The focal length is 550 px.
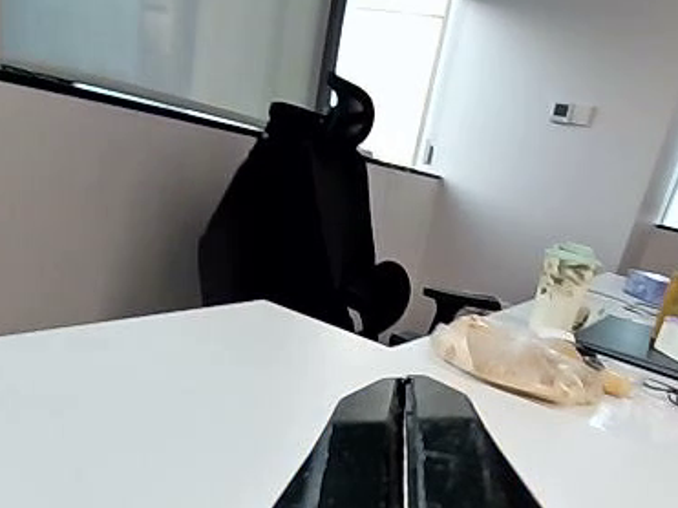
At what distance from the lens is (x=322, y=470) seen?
0.066m

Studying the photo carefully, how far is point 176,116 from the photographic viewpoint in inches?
57.11

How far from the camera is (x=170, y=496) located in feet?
1.036

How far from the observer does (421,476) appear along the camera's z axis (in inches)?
2.46

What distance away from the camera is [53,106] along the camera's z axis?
121.2cm

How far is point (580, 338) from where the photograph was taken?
867 mm

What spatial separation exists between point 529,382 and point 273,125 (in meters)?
0.838

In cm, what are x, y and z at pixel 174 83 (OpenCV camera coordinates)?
(-41.5, -42.3, 158.0)

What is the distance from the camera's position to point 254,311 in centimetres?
71.6

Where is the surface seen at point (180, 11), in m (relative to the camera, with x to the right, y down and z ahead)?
(-0.386, -0.583, 1.559)

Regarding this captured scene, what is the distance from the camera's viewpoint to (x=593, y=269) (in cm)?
85.7

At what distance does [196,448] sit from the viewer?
37.1 centimetres

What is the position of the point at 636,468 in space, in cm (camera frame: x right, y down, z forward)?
(26.9, 19.1, 45.5)
